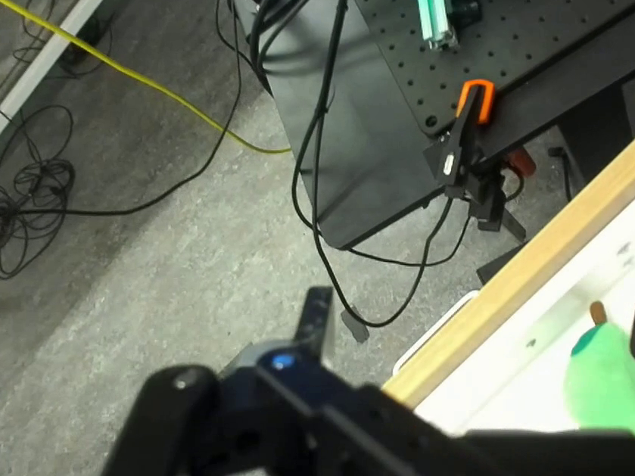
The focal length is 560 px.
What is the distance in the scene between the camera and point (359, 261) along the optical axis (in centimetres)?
138.8

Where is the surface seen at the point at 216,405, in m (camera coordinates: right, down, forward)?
(-0.020, 0.033, 0.112)

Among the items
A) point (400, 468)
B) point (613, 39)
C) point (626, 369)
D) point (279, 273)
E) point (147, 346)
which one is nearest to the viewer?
point (400, 468)

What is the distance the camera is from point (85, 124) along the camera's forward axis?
217.0 centimetres

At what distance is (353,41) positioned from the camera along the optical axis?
59.4 cm

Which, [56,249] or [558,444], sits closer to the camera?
[558,444]

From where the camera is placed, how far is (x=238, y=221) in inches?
64.56

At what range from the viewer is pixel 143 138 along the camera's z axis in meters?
1.969

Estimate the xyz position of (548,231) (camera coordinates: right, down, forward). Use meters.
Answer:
(0.147, -0.004, 0.342)

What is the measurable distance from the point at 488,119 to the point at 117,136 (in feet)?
5.915

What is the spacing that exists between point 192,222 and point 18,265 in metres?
0.850

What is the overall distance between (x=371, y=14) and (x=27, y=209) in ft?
6.579

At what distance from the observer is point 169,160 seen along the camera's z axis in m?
1.864

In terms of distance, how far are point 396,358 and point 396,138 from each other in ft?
2.730

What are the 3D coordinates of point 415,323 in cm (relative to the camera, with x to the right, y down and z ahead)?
(22.7, 19.7, 126.3)

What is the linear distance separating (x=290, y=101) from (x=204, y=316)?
1104 mm

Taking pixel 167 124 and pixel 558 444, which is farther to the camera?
pixel 167 124

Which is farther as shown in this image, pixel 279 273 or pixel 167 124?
pixel 167 124

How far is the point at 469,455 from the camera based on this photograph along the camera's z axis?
78 mm

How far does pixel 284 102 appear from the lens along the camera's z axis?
2.067 ft

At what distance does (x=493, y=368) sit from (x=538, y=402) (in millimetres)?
78

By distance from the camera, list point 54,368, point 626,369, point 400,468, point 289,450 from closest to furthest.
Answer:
point 400,468
point 289,450
point 626,369
point 54,368

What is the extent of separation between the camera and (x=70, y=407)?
72.17 inches
